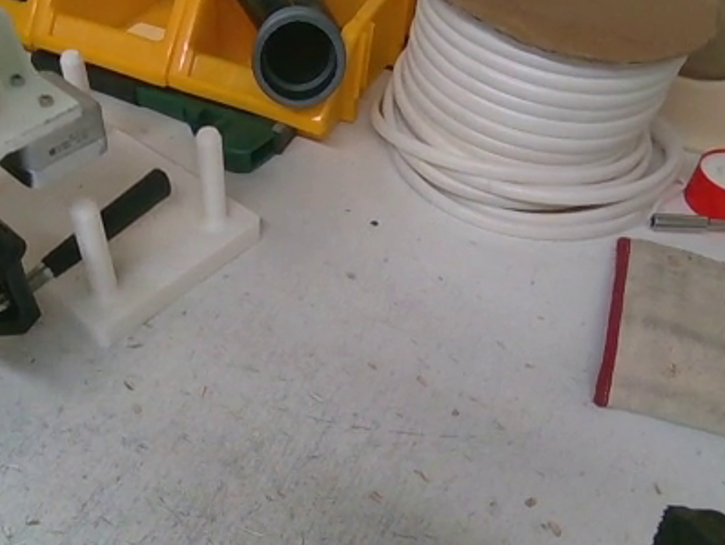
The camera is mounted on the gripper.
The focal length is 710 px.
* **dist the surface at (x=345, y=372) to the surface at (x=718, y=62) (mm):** 351
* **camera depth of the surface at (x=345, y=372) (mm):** 355
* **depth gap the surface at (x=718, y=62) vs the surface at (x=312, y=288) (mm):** 116
